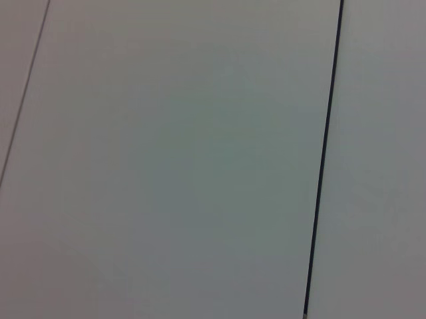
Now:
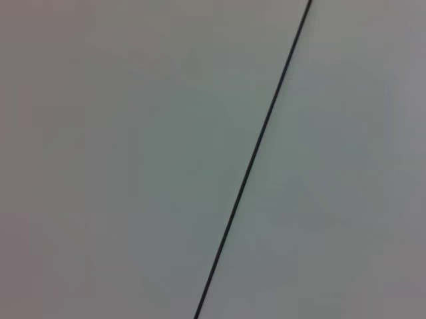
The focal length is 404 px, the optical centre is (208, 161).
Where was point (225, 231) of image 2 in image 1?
[314, 227]
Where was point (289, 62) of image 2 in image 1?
[337, 59]
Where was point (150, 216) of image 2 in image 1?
[242, 227]
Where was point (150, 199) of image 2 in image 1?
[239, 211]
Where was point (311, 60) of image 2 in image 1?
[358, 51]
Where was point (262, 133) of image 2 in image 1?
[327, 130]
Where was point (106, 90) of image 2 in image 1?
[178, 124]
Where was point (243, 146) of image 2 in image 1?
[312, 146]
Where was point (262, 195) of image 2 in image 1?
[341, 187]
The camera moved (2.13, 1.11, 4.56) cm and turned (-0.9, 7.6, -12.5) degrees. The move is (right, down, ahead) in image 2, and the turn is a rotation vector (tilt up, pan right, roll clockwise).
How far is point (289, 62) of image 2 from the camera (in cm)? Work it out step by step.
Match in image 1: (337, 59)
Lens distortion: small
Corrected for the turn = (337, 59) rotated by (0.9, -7.6, 12.5) degrees = (300, 80)
Shift in y = 80 − 62 = 18 px
Pixels from centre = 80 − 161 = -81 px
Depth = (focal length × move down − pixels from centre × move ahead) / shift = (404 × 1.11 − (-81) × 4.56) / 18 = (448.44 − (-369.36)) / 18 = 817.8 / 18 = 45.4 cm
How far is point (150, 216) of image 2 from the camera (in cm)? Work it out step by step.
Match in image 1: (242, 227)
Lens distortion: small
Corrected for the turn = (242, 227) rotated by (0.9, -7.6, 12.5) degrees = (174, 220)
Shift in x = 174 − 150 = 24 px
Pixels from centre = 174 − 208 = -34 px
Depth = (focal length × move right − pixels from centre × move ahead) / shift = (404 × 2.13 − (-34) × 4.56) / 24 = (860.52 − (-155.04)) / 24 = 1015.56 / 24 = 42.3 cm
